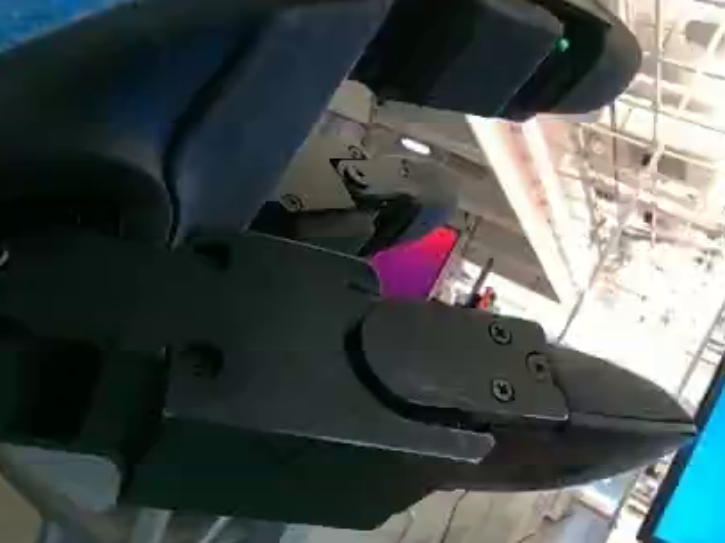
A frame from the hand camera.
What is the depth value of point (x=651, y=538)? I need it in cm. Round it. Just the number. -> 100
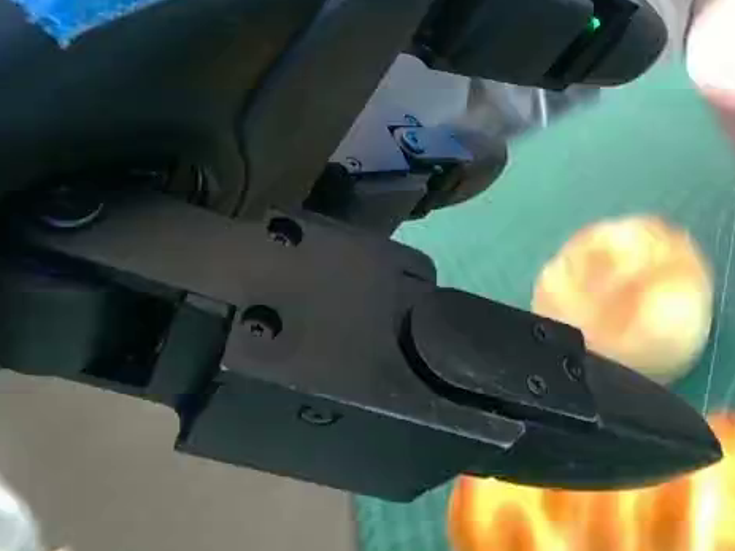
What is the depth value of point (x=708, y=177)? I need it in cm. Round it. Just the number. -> 34
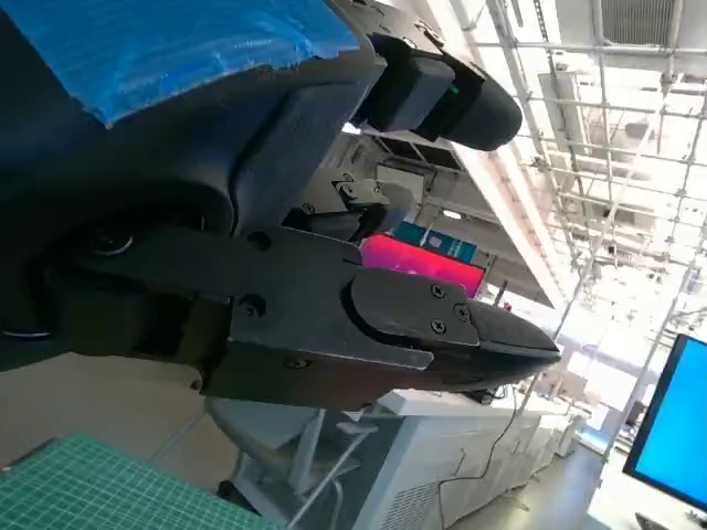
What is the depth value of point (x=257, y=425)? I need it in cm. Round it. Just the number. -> 139
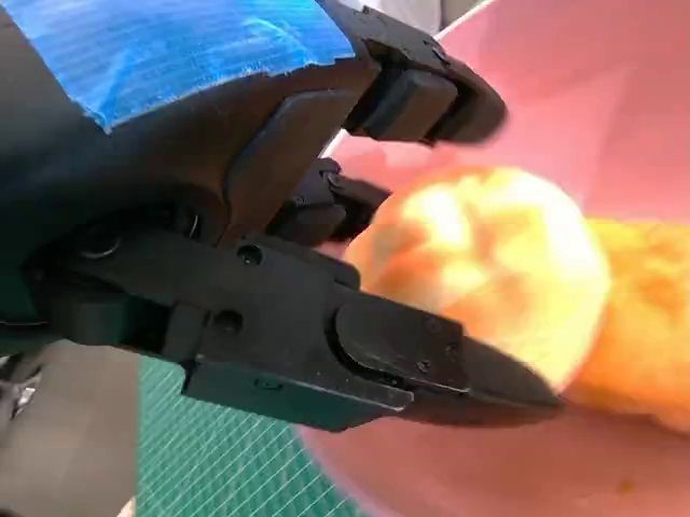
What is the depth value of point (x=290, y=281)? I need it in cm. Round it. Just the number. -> 7
